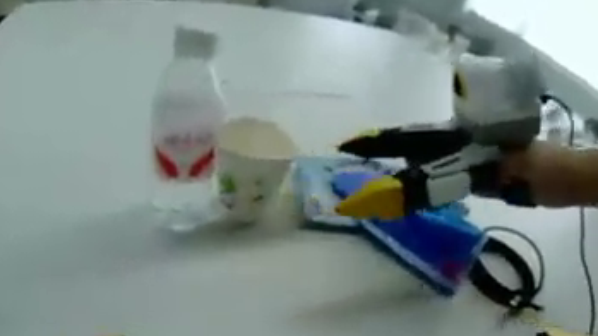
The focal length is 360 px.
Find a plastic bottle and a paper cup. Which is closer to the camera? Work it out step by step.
Plastic bottle: pixel (189, 105), depth ~ 23.4 cm
Paper cup: pixel (242, 150), depth ~ 31.1 cm
Compare the depths: 23.4 < 31.1
Answer: plastic bottle
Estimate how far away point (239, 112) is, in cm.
49.4
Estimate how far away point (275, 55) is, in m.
0.714
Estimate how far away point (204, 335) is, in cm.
23.8
